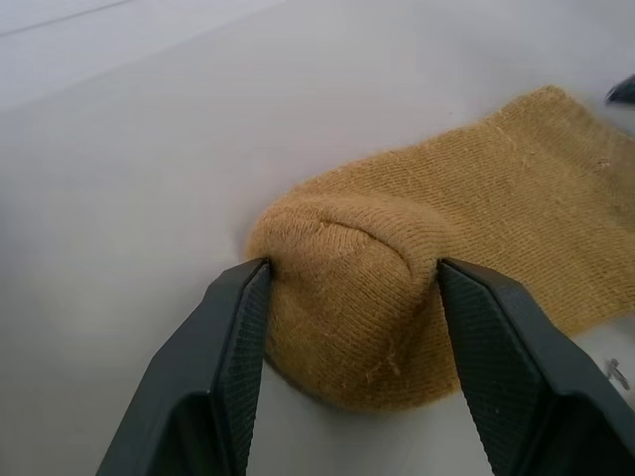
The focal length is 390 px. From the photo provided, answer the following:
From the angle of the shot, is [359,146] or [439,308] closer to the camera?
[439,308]

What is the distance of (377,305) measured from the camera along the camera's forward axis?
0.292ft

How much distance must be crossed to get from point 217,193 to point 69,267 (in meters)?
0.042

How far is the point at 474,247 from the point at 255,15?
5.36 inches

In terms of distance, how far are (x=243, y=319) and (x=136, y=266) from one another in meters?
0.043

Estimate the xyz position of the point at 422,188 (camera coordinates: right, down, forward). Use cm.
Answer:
(3.3, -1.7, 12.6)

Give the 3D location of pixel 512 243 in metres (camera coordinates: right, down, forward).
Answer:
(0.062, 0.001, 0.124)

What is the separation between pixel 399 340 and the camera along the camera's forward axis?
9.1 centimetres

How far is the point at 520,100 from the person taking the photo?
159 mm

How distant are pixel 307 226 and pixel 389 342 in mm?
34

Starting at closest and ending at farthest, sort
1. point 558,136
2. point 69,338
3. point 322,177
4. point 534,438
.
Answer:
point 534,438 → point 69,338 → point 322,177 → point 558,136

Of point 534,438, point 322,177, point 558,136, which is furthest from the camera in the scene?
point 558,136

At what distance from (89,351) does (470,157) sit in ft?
0.427

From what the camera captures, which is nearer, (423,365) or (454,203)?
(423,365)

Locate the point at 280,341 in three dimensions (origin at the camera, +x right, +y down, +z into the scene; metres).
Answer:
(-0.009, 0.025, 0.096)

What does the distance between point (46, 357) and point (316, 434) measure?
6.3 centimetres

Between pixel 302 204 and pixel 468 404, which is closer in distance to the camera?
pixel 468 404

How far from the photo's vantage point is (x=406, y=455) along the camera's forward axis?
0.268 ft

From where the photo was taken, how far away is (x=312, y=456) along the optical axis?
8.1 cm

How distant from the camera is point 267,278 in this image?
0.317ft

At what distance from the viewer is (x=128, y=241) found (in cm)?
10.4

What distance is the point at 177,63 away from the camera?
0.478 ft

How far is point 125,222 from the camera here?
0.106 meters
